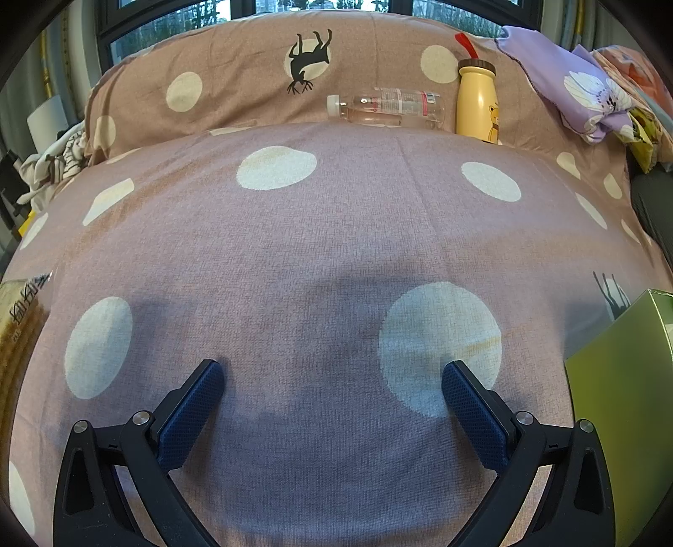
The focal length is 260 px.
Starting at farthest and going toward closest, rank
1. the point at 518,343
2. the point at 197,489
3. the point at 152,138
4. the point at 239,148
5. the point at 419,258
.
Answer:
the point at 152,138 → the point at 239,148 → the point at 419,258 → the point at 518,343 → the point at 197,489

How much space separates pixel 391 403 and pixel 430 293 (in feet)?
0.20

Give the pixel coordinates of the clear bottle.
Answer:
(387,107)

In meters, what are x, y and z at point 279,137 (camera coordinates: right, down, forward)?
(-0.059, -0.160, 0.240)

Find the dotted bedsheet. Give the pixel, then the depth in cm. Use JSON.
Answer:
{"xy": [295, 253], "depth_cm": 14.4}

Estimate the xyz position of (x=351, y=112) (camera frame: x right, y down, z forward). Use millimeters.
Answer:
(23, -237, 295)

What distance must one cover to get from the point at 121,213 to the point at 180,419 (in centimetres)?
20.8

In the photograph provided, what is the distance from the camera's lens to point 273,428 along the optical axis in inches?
3.57

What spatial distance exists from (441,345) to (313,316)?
6.2 centimetres

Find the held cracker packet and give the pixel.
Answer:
(23, 312)

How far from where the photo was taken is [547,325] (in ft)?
0.38

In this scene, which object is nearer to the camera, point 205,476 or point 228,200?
point 205,476

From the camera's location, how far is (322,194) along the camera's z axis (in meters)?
0.18

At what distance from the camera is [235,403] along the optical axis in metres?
0.10

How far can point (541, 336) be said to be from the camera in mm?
112

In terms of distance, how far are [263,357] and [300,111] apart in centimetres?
36.0

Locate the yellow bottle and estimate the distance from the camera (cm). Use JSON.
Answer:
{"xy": [478, 105], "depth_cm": 26.0}

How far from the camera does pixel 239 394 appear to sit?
0.10m

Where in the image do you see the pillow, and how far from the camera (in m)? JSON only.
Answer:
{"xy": [231, 76], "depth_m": 0.268}

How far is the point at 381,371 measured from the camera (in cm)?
10.6

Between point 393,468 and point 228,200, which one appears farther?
point 228,200

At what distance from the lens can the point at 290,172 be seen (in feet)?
0.64
